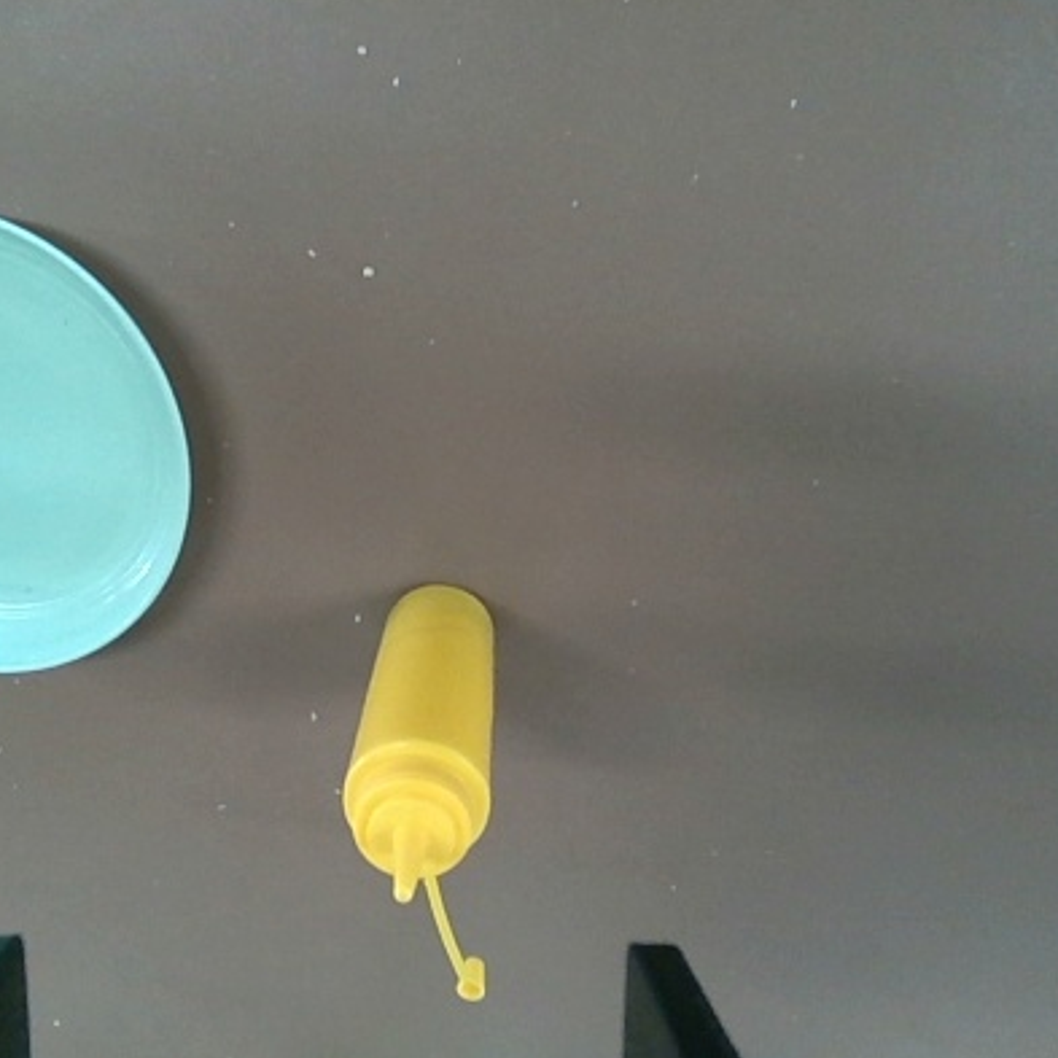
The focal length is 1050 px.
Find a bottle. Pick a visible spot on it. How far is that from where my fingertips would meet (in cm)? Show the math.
Where the fingertips would meet: pixel (336, 968), depth ≈ 16.4 cm
Bottle: pixel (424, 730), depth ≈ 33.9 cm
Ahead = object depth − fingertip depth = 33.9 − 16.4 = 17.5 cm
Right of the fingertips ≈ 1.7 cm
Down from the fingertips ≈ -1.4 cm
Distance = √(ahead² + right² + down²) = √(17.5² + 1.7² + (-1.4)²) = 17.6 cm
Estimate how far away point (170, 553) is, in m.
0.435
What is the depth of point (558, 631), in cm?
45.8
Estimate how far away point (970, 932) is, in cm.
50.2
